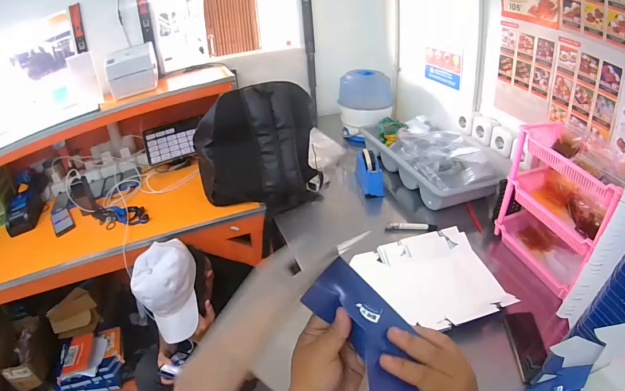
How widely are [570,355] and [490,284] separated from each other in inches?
13.41

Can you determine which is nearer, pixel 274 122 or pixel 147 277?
pixel 147 277

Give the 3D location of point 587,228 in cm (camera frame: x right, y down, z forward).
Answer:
(67.7, 5.3, 66.9)

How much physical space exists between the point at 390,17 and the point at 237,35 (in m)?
1.70

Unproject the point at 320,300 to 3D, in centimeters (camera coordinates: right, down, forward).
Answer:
(0.8, 9.3, 30.5)

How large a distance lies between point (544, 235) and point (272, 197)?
807 mm

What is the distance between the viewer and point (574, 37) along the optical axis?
0.64 metres

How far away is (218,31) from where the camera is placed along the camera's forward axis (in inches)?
103.05

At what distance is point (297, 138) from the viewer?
3.463 ft

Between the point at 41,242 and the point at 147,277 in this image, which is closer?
the point at 147,277

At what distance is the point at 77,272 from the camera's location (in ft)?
2.71

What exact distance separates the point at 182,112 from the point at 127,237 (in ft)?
2.03

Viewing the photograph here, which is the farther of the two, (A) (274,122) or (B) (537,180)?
(A) (274,122)

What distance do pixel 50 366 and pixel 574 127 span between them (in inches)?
89.30

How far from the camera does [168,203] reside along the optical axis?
3.494ft

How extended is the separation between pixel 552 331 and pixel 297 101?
3.118ft

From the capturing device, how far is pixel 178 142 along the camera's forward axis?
1295 millimetres

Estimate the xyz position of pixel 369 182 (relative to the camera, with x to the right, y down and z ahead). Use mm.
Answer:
(174, -42, 1071)

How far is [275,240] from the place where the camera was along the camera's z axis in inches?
40.94

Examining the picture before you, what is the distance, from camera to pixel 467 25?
992 millimetres

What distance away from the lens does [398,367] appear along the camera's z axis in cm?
25.5
